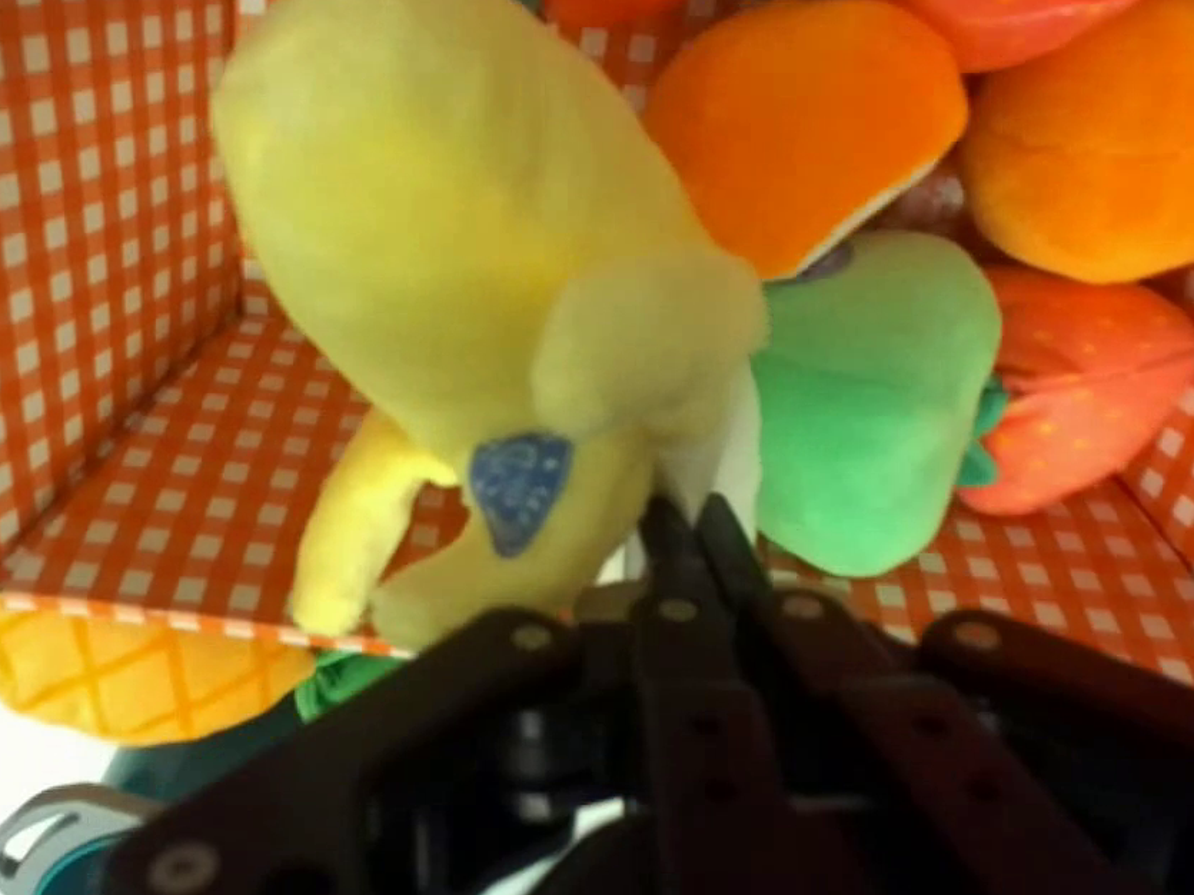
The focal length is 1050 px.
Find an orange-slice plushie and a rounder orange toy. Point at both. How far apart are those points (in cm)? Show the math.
Orange-slice plushie: pixel (802, 117), depth ≈ 17.9 cm
Rounder orange toy: pixel (1140, 139), depth ≈ 18.2 cm
Offset across the image ≈ 6.0 cm
Depth offset = 18.2 - 17.9 = 0.3 cm
Total distance = √(offset across the image² + depth offset²) = √(6.0² + 0.3²) = 6.0 cm
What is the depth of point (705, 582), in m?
0.14
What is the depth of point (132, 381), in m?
0.22
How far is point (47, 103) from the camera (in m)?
0.17
